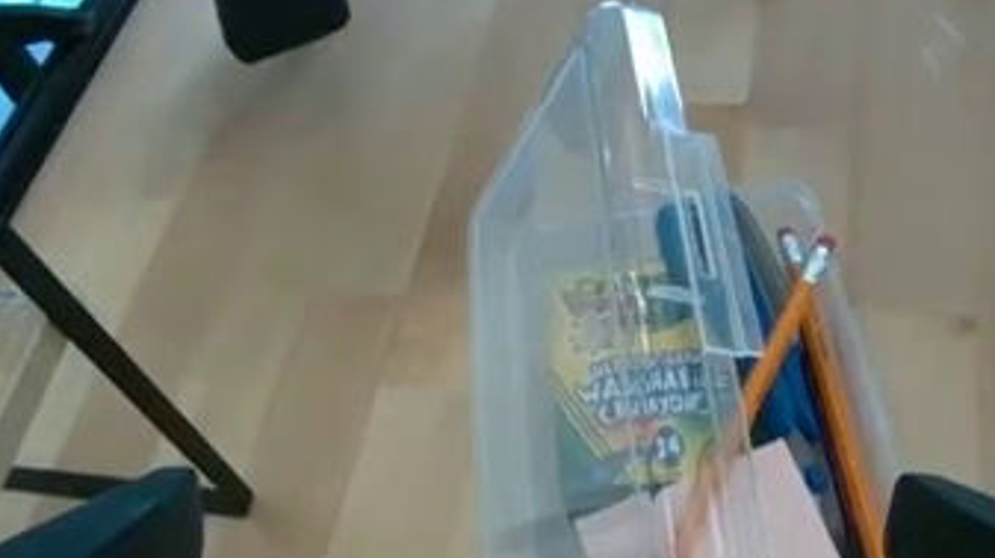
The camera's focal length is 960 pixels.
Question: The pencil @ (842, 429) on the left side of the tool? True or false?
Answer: False

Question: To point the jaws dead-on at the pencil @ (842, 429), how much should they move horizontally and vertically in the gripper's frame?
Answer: 5.2 in to the right / 3.5 in down.

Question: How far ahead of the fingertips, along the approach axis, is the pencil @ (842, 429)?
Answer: About 9.0 in.

